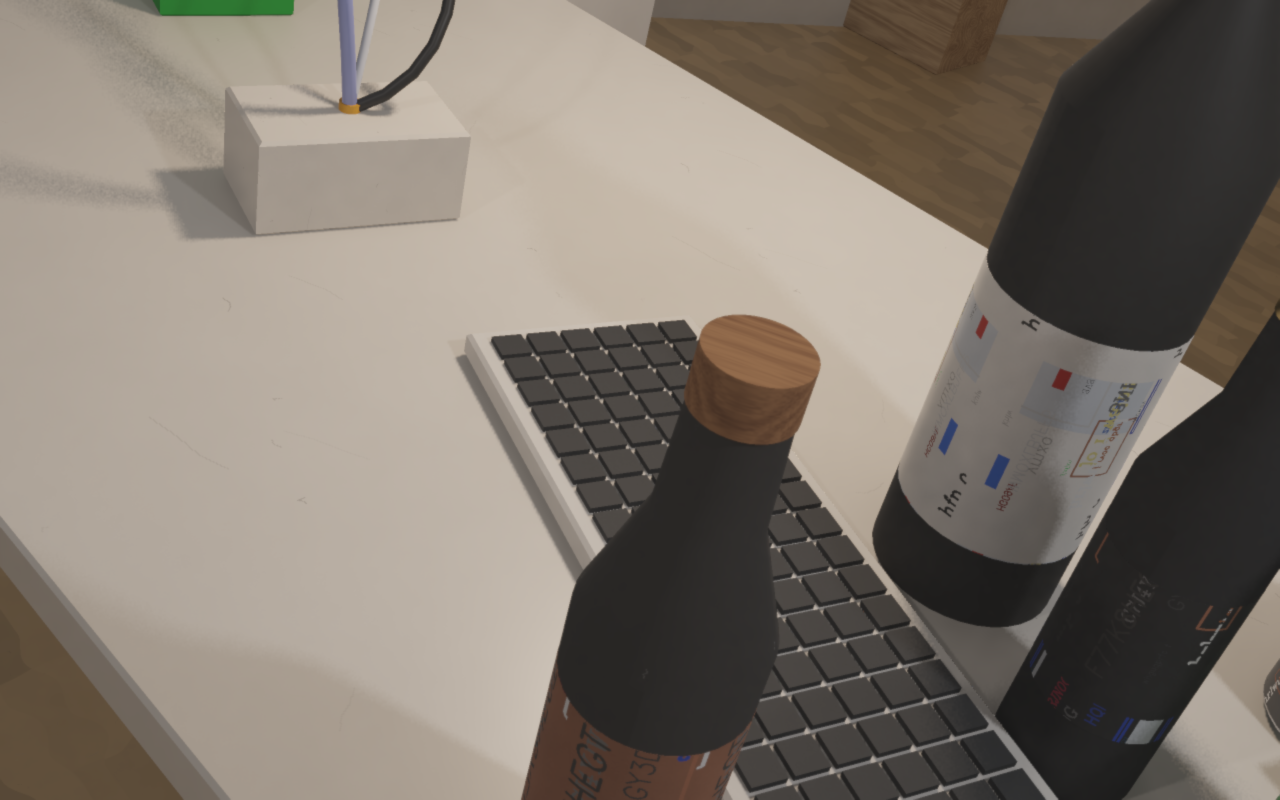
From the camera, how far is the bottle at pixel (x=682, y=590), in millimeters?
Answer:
Looks like 346 mm.
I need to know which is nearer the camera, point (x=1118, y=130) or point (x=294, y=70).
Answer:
Closer: point (x=1118, y=130)
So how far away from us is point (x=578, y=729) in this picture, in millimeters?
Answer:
I'd estimate 376 mm.
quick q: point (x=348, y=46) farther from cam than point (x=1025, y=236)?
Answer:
yes
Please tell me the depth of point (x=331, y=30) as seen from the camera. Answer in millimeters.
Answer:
The depth is 970 mm.
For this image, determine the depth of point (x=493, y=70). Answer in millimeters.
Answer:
Depth: 972 mm.
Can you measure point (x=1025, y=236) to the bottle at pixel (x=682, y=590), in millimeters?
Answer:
250 mm
